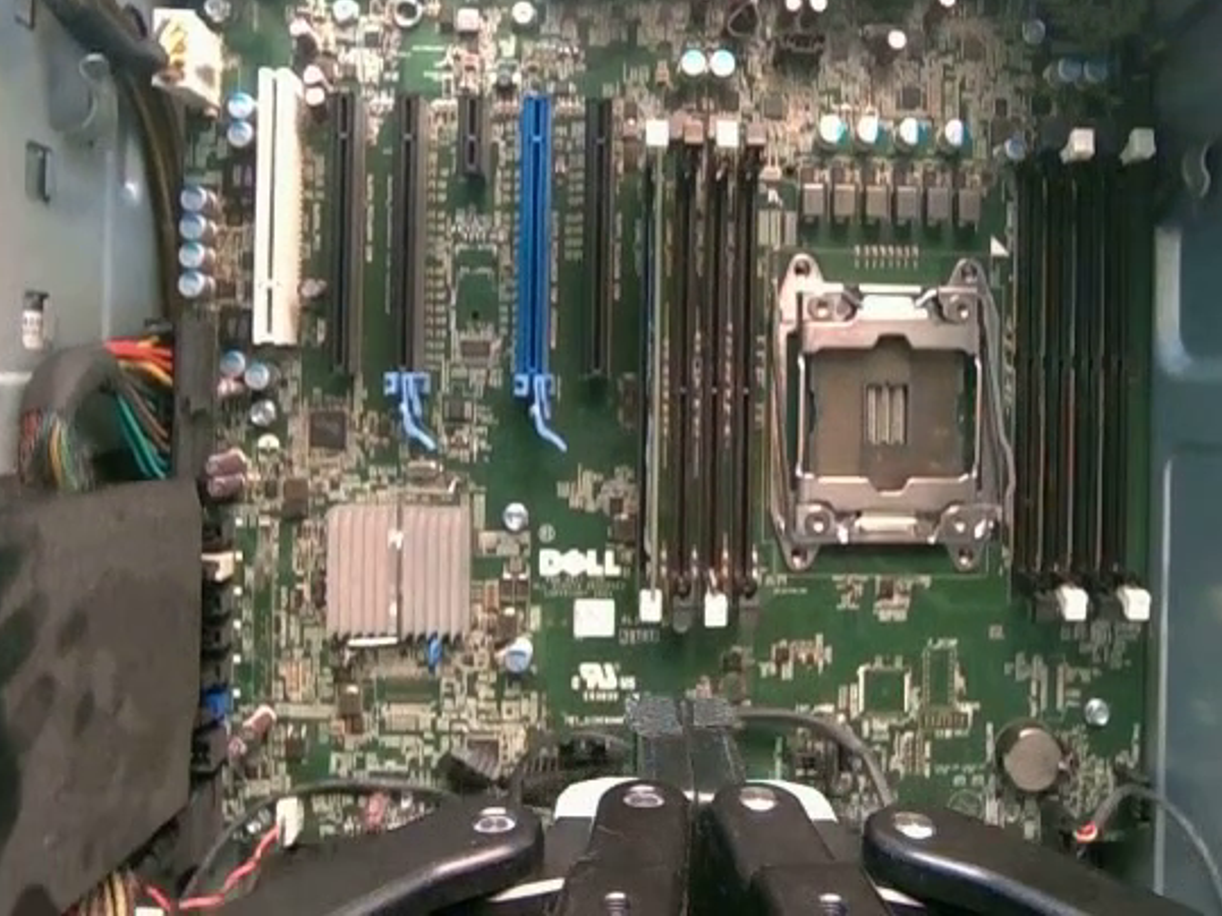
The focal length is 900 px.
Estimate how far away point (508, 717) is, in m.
0.293
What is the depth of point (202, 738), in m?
0.278
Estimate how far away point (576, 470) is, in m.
0.295
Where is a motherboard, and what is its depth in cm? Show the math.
Position in the image: (638, 304)
Opposite edges: (222, 373), (1143, 376)
Apparent size = sqrt((1143 - 222)^2 + (376 - 373)^2) = 921 px
Real size ≈ 30.4 cm
Depth = focal length * real size / apparent size = 900 * 30.4 / 921 = 29.7 cm
